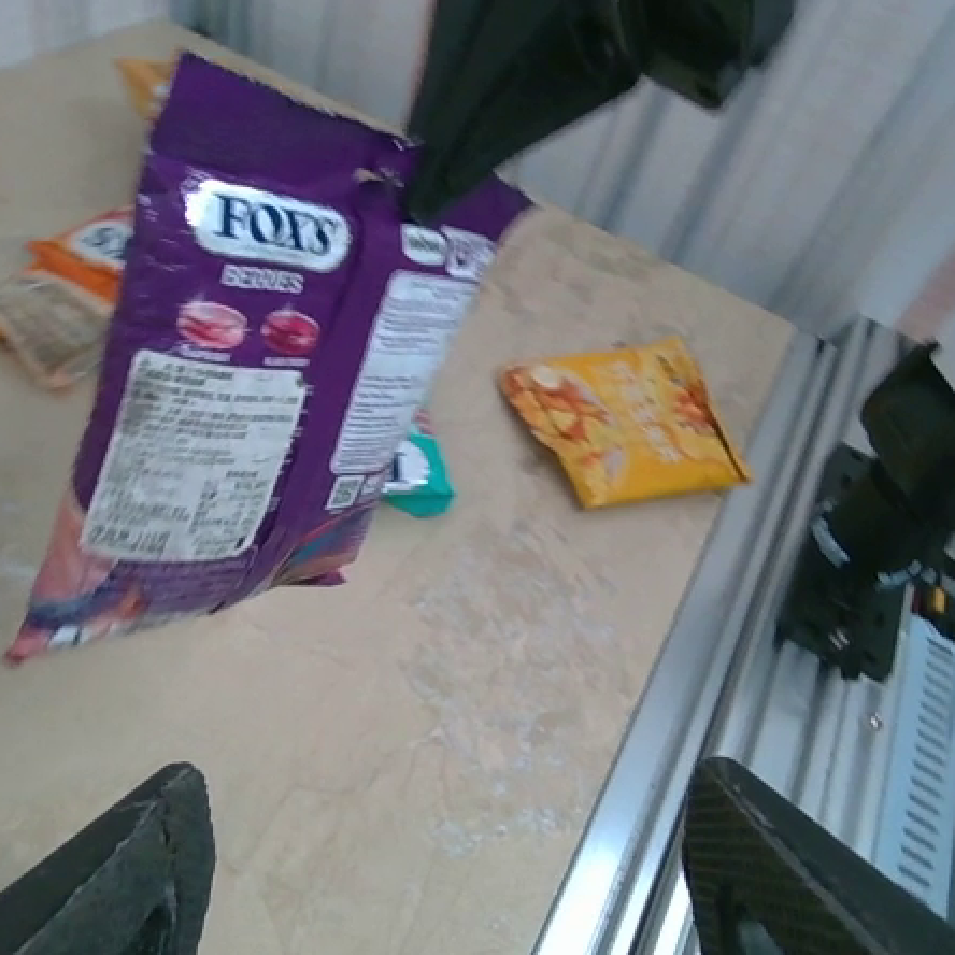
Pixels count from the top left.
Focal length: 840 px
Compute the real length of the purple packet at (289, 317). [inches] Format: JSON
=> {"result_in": 5.7}
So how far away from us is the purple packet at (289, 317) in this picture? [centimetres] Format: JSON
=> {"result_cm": 20.8}
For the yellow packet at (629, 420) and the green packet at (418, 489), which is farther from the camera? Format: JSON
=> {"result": "yellow packet"}
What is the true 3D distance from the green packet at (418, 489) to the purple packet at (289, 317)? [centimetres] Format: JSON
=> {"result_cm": 28.0}
